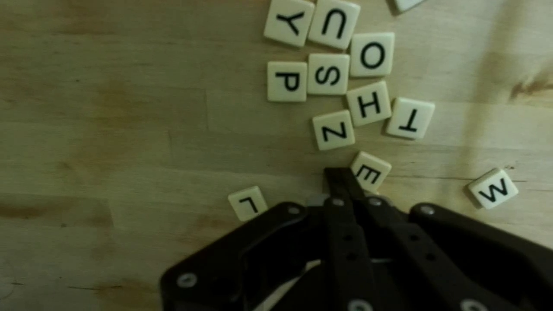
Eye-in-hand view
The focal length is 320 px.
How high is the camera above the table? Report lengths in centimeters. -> 15.5
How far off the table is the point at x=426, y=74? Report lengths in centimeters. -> 0.0
